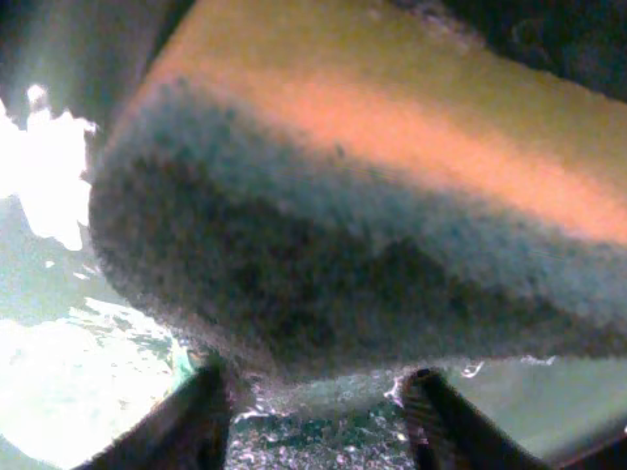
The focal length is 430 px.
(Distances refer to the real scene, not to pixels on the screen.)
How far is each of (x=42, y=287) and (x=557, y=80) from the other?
0.340 feet

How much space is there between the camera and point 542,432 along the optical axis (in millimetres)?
136

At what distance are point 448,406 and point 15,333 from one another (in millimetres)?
92

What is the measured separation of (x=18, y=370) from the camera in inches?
3.99

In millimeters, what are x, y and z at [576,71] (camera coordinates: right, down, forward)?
(42, -26, 67)

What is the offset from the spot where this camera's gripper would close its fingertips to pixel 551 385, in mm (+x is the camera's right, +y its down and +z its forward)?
(68, 9, 24)

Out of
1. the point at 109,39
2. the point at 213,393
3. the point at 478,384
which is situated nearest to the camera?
the point at 109,39

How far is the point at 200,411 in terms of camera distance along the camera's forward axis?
0.075 m

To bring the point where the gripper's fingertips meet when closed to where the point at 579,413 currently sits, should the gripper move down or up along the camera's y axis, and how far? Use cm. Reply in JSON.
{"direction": "down", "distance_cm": 2.2}

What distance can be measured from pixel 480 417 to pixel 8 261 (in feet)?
0.296

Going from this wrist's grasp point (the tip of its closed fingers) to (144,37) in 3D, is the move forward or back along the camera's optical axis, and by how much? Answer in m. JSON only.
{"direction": "back", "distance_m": 0.036}

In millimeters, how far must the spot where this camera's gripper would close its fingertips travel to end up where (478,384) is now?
50

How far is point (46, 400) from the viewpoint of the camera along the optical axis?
109 mm

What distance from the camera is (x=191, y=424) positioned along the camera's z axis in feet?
0.230

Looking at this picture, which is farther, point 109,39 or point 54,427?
point 54,427

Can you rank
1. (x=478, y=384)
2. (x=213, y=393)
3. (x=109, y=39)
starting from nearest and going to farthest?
(x=109, y=39), (x=213, y=393), (x=478, y=384)

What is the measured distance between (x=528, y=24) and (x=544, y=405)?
0.363 feet

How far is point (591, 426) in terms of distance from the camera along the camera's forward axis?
135 millimetres

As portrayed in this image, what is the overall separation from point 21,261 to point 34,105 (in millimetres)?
34

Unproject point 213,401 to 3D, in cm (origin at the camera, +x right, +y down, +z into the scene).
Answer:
(-2.0, 3.3, 8.4)

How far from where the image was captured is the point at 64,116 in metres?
0.065

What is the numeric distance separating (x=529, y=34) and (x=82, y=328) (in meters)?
0.103

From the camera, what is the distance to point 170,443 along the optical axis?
6.2 centimetres

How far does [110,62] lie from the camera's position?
6.1 cm

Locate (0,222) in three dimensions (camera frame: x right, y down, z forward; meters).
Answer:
(-0.056, -0.002, 0.076)

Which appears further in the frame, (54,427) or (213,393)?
(54,427)
